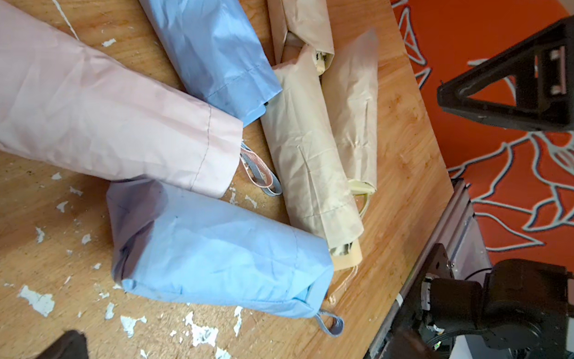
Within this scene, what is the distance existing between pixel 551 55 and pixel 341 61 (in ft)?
0.520

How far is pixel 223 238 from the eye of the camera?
18.2 cm

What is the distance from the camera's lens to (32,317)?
0.148 m

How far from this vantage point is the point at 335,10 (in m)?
0.431

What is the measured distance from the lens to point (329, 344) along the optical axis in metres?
0.323

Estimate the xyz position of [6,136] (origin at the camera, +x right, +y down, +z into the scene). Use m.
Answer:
(-0.126, -0.018, 0.121)

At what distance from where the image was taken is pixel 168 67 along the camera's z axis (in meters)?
0.229

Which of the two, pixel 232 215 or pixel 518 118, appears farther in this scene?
pixel 518 118

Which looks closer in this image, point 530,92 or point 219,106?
point 219,106

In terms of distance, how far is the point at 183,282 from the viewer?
0.161m

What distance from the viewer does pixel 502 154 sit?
0.658 m

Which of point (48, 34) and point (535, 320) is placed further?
point (535, 320)

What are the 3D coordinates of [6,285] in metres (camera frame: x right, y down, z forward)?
(-0.146, 0.052, 0.142)

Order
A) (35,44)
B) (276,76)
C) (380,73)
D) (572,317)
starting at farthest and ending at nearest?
(380,73) → (572,317) → (276,76) → (35,44)

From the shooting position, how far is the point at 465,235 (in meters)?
0.652

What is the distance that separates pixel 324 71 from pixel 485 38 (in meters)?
0.420

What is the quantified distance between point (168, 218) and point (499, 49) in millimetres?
653

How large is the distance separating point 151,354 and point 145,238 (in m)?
0.091

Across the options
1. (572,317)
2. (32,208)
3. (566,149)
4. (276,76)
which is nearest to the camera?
(32,208)

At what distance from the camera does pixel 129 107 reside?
0.158 metres

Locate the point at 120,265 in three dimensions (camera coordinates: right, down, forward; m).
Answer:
(-0.087, 0.042, 0.151)

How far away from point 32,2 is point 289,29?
209mm

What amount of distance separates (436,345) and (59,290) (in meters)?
0.479
